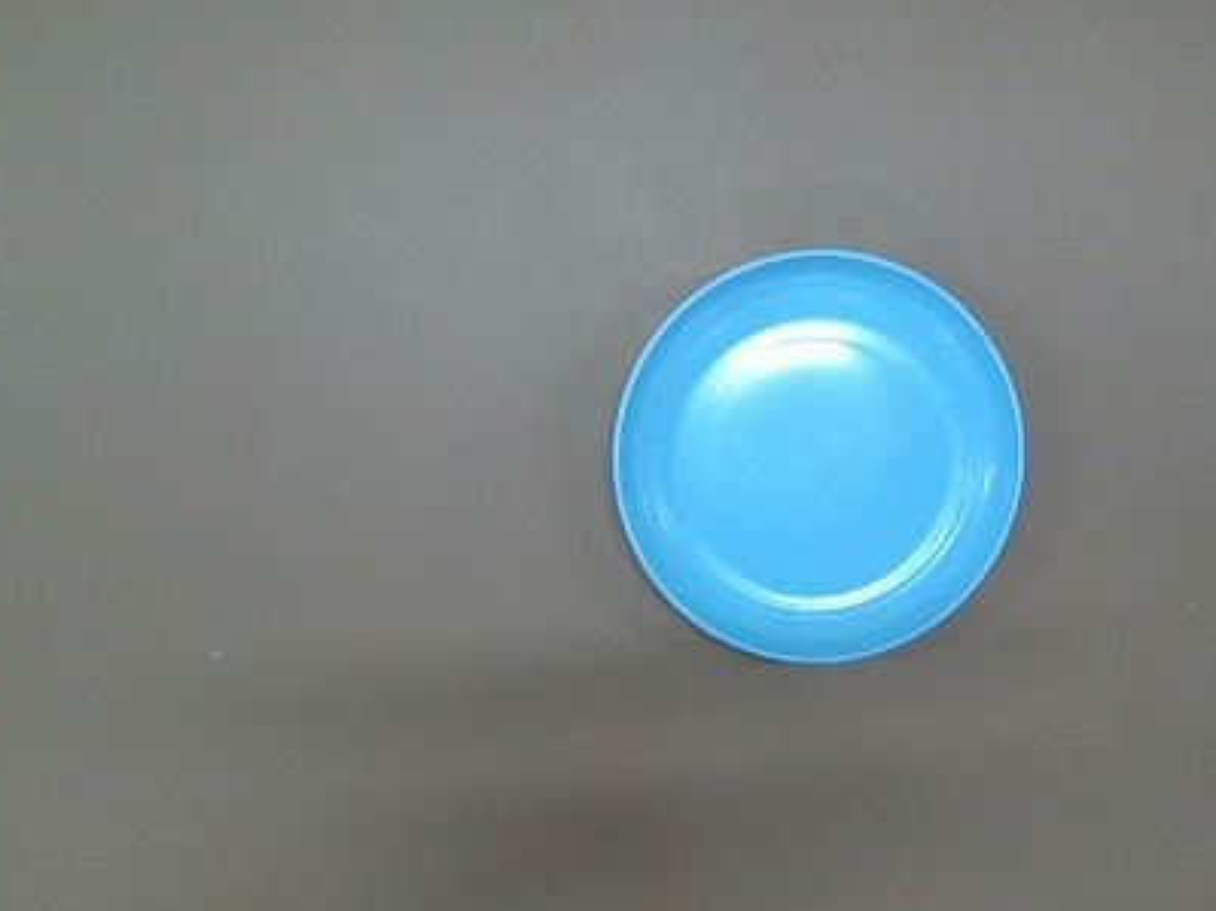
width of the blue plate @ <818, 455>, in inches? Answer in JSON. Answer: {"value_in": 7.7}
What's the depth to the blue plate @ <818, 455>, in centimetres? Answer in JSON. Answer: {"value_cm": 58.0}
